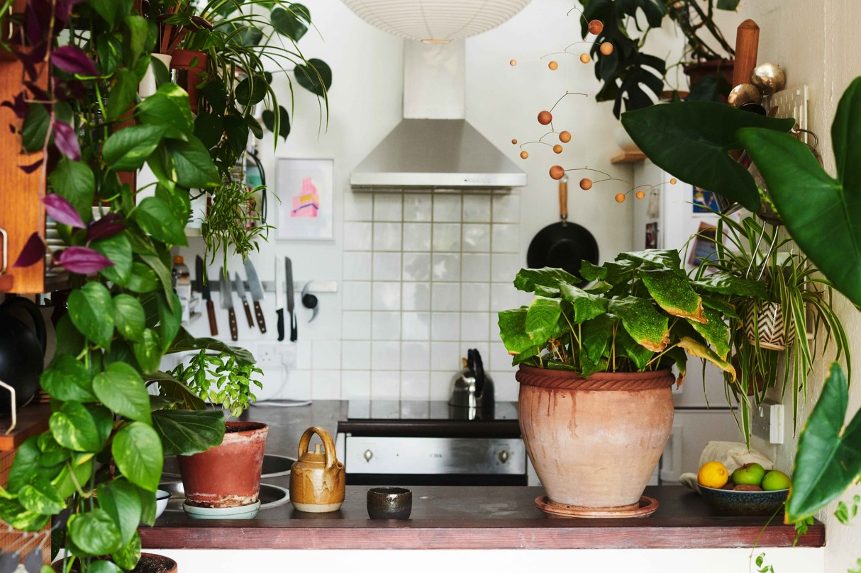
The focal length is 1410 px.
[INFO] the bowl of fruit seen at (742, 489) measured length: 0.20 m
[INFO] the terracotta saucer seen at (596, 512) overall length: 0.26 m
[INFO] real length of the dark ceramic bowl seen at (744, 501): 0.18 m
[INFO] the large terracotta pot seen at (595, 432) width across: 0.30 m
[INFO] the bowl of fruit seen at (742, 489) camera range: 3.04 m
